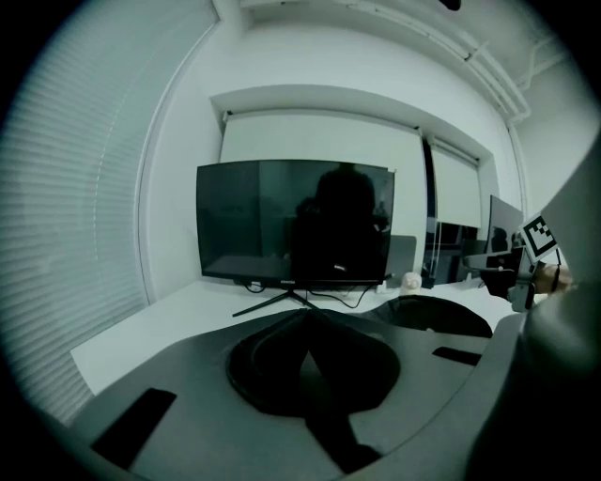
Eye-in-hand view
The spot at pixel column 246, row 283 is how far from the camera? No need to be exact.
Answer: 48 cm
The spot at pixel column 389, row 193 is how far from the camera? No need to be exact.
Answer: 37 cm
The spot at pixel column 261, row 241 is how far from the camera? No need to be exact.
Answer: 40 cm
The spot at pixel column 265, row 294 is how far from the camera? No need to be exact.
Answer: 53 cm
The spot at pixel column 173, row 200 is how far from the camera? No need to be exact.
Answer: 47 cm
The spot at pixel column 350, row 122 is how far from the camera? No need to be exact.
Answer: 67 cm
